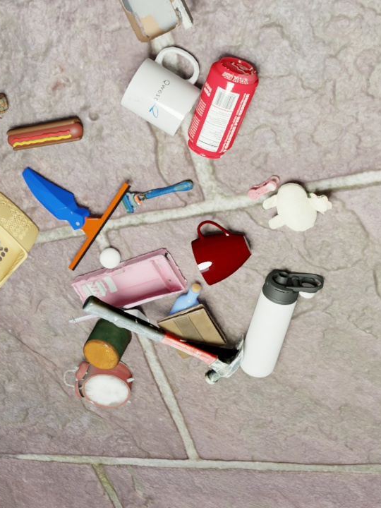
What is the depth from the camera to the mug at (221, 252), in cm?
113.7
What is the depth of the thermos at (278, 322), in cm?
119.4
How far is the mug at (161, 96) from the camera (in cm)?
101.0
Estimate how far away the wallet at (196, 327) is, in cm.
125.1
